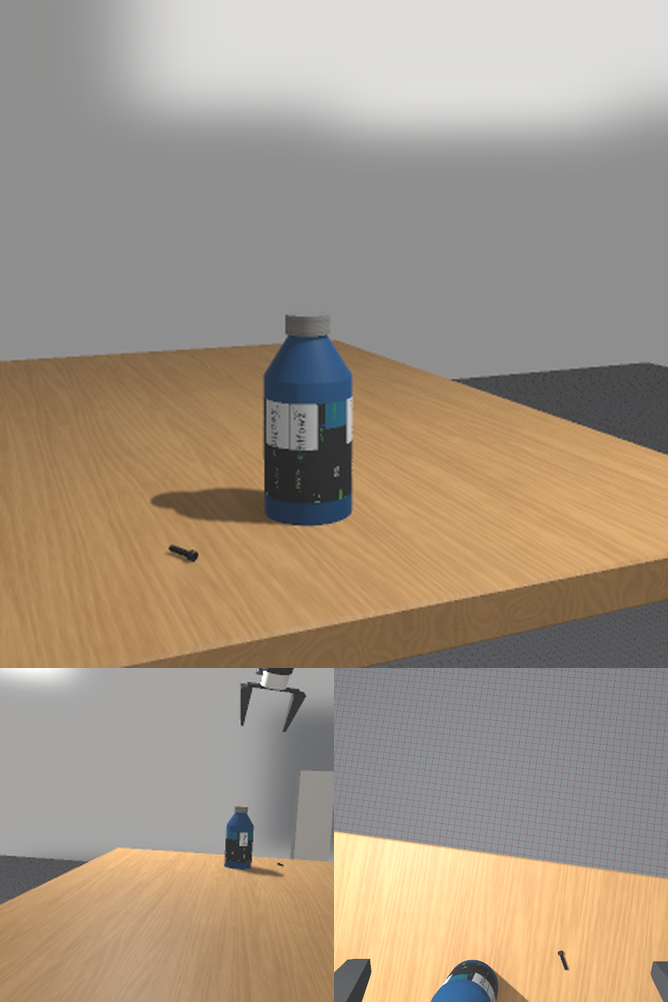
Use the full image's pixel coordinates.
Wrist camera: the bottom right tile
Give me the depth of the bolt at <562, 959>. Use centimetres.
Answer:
Around 42.8 centimetres.
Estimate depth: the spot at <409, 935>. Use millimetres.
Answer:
Around 446 millimetres.
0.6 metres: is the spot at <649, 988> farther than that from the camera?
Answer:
Nope.
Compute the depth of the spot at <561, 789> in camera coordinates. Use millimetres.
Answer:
Around 1402 millimetres.
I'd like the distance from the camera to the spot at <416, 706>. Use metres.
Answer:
Around 1.469 metres.
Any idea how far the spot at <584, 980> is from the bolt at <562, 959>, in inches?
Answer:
Around 1.4 inches.
